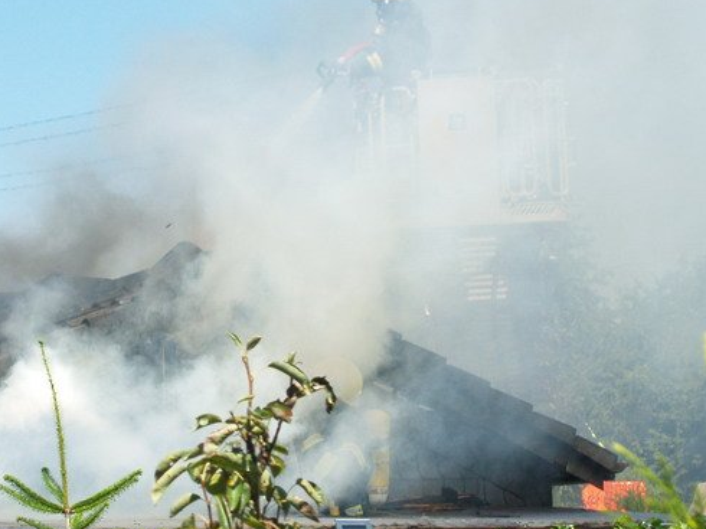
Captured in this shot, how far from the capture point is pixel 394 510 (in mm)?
15505

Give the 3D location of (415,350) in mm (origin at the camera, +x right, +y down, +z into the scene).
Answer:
(712, 993, 16357)

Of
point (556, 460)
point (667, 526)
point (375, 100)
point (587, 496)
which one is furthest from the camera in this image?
point (587, 496)

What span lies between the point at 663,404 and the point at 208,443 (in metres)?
48.3

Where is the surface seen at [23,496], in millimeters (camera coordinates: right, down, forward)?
(-1959, 1383, 8260)

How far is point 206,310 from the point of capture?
16.4 meters

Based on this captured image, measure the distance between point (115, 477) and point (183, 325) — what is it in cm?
273

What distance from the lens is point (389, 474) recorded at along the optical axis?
16.3m

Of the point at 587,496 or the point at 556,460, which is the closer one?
the point at 556,460

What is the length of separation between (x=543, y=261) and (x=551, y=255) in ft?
2.58

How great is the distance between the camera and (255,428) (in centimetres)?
355

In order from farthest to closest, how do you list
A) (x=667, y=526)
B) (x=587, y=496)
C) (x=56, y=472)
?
(x=587, y=496)
(x=56, y=472)
(x=667, y=526)

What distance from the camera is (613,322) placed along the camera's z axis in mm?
55514

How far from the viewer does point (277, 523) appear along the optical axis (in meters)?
3.67

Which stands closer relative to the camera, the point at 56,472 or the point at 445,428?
the point at 56,472

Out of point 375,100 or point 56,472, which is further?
point 375,100

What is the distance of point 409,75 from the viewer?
2900cm

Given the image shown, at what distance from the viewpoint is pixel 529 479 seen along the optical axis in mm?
16638

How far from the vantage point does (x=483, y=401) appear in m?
16.4

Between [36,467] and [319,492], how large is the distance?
33.4ft

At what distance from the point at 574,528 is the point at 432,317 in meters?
21.5

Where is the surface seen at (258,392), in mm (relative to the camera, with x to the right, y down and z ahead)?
(-982, 1340, 14756)

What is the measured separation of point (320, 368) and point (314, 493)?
12097 mm
